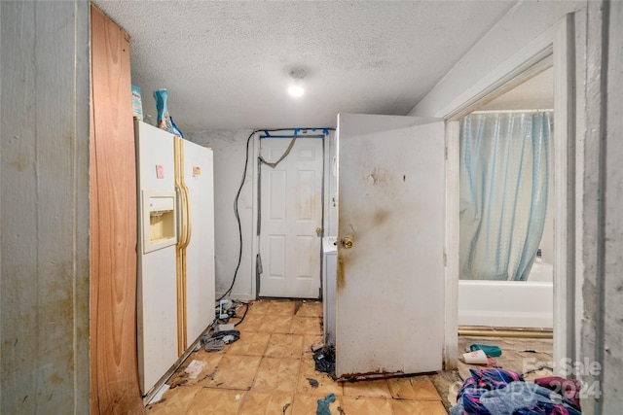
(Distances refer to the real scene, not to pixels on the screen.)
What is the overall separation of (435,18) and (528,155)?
2020mm

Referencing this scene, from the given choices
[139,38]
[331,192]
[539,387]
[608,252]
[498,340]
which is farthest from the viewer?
[331,192]

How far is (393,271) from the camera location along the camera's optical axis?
5.86 feet

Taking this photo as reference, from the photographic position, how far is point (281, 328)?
2.49 m

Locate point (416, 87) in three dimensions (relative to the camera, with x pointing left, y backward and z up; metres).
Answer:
(-0.88, -1.98, 1.01)

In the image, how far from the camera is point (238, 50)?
4.73 feet

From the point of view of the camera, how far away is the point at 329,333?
209 cm

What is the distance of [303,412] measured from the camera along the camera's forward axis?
4.86 ft

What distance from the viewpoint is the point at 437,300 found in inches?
71.1

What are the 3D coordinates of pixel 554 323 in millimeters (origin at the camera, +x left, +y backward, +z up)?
(-937, -909, -447)

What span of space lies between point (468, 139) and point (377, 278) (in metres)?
1.78

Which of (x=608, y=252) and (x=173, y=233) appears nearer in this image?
(x=608, y=252)

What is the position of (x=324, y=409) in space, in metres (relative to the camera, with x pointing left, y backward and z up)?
(-0.08, -1.50, -1.29)

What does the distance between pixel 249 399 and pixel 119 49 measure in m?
2.28

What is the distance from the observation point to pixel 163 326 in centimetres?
165

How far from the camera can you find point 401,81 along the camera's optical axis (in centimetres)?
187

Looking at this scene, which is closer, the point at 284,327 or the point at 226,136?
the point at 284,327

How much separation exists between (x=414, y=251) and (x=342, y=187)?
739mm

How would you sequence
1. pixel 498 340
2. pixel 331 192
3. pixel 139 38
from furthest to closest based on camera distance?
pixel 331 192 > pixel 498 340 > pixel 139 38

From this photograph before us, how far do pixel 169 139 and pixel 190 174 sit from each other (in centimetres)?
36

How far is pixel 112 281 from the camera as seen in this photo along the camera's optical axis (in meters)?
1.27

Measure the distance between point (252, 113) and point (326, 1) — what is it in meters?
1.61
